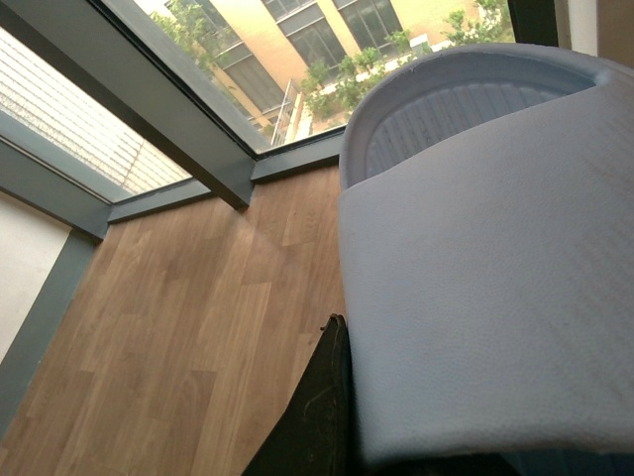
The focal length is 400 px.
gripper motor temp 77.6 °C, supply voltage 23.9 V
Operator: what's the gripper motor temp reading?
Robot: The gripper motor temp is 77.6 °C.
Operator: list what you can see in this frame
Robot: A pale blue slide sandal, a dark pointed object at the bottom, a wood-look floor, grey-framed windows, and a building with greenery outside.
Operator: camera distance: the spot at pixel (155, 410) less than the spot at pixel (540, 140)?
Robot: No
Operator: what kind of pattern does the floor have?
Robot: wood-grain planks
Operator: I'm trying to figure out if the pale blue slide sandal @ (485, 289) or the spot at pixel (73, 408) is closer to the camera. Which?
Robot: pale blue slide sandal @ (485, 289)
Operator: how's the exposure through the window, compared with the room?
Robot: The view outside is bright and washed out in places, while the room is dimmer.
